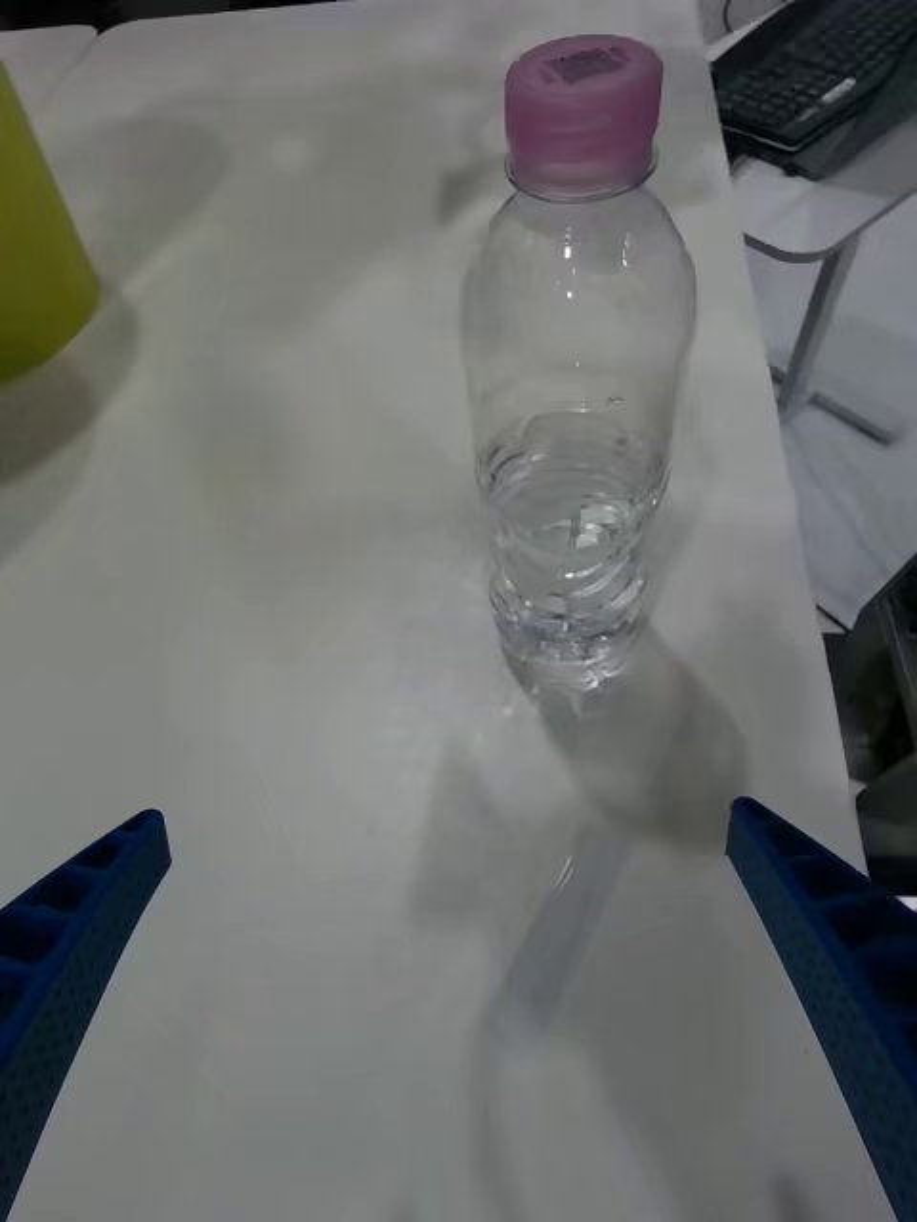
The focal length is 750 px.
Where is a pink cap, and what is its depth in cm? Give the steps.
Position in the image: (564, 117)
Opposite edges: (583, 37), (583, 193)
Size in pixels = 193 - 37 = 156 px
True size ≈ 3.1 cm
Depth = focal length * true size / size in pixels = 750 * 3.1 / 156 = 14.9 cm
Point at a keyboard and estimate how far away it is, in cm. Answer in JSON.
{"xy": [807, 69], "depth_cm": 85.7}
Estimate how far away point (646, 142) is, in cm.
15.6
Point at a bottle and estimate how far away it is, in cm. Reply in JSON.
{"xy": [577, 329], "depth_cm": 18.0}
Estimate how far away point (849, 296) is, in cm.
161.5
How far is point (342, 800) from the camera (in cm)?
30.1
